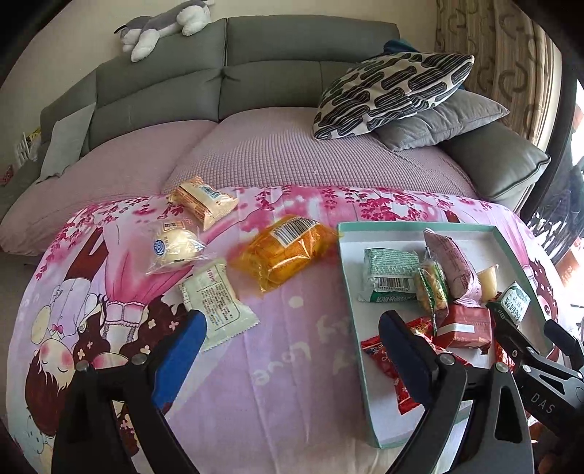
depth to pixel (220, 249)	26.2cm
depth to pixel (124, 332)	18.4cm
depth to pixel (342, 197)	32.2cm
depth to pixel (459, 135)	41.3cm
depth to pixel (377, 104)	37.0cm
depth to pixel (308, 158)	40.2cm
